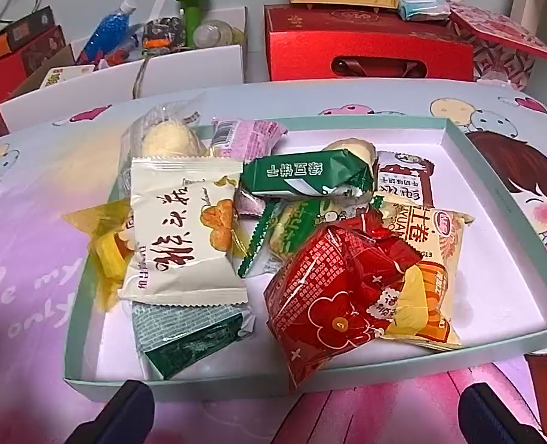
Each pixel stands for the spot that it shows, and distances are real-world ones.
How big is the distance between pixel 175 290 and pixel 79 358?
3.00 inches

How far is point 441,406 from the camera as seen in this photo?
0.517 ft

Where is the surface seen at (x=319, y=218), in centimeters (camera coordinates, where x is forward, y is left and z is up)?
(21.8, -2.7, 0.2)

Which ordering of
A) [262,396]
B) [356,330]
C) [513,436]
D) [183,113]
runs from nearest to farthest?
[513,436] < [356,330] < [262,396] < [183,113]

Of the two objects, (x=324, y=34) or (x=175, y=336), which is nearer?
(x=175, y=336)

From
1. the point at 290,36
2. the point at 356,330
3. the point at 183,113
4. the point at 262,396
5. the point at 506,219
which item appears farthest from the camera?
the point at 290,36

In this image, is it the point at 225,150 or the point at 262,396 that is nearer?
the point at 262,396

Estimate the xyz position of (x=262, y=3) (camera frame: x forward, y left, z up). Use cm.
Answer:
(68.3, 3.2, 46.7)

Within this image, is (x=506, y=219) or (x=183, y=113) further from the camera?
(x=183, y=113)

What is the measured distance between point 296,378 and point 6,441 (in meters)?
0.189

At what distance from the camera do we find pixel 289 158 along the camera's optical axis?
23.5 centimetres

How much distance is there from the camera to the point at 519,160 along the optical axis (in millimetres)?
298

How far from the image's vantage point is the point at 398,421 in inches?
6.14

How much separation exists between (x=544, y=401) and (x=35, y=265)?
36.9cm

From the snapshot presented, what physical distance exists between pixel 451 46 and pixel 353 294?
21.19 inches

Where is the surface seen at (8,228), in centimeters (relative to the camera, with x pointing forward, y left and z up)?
(28.9, 25.7, 0.4)

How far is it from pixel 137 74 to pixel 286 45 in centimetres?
21.5

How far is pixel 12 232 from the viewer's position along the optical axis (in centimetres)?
28.5

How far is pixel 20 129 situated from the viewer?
492 millimetres

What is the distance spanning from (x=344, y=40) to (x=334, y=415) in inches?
19.81

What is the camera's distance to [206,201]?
19.4 cm

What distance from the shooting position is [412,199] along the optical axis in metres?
0.235

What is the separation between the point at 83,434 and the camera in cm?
6.8
